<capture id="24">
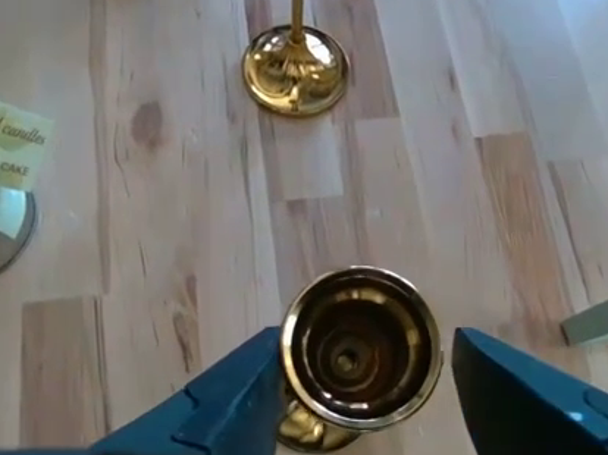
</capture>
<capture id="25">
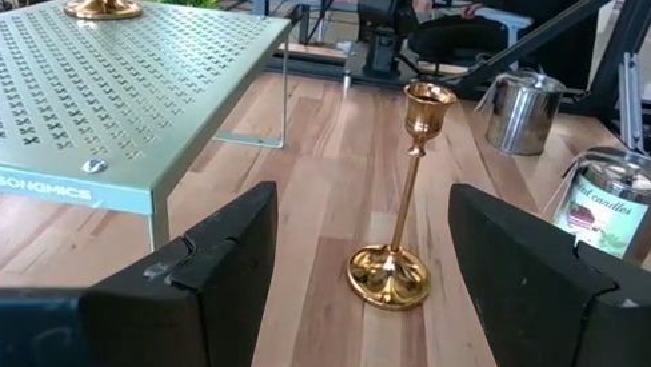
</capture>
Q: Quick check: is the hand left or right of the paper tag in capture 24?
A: right
